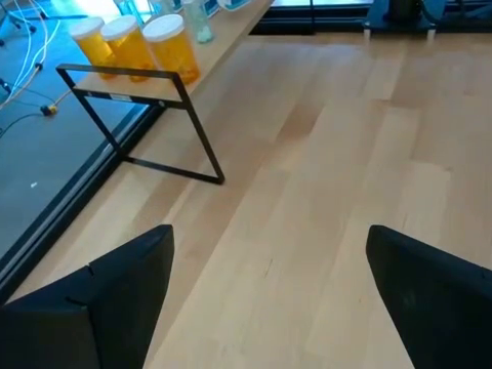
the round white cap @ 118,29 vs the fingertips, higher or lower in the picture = higher
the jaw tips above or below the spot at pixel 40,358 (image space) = above
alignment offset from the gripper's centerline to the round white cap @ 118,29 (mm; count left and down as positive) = (149, -97)
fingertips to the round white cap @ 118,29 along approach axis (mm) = 317
